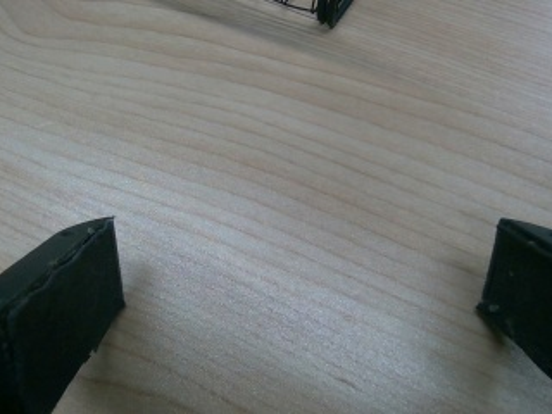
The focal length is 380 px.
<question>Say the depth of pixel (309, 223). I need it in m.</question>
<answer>0.112 m</answer>
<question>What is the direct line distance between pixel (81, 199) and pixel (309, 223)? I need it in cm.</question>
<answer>7.0 cm</answer>
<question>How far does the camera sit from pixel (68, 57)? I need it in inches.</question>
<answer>5.4 in</answer>
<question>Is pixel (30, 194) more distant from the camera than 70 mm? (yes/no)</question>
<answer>yes</answer>
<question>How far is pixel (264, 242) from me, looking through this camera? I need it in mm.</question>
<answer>109 mm</answer>
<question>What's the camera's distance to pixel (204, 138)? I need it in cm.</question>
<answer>12.4 cm</answer>
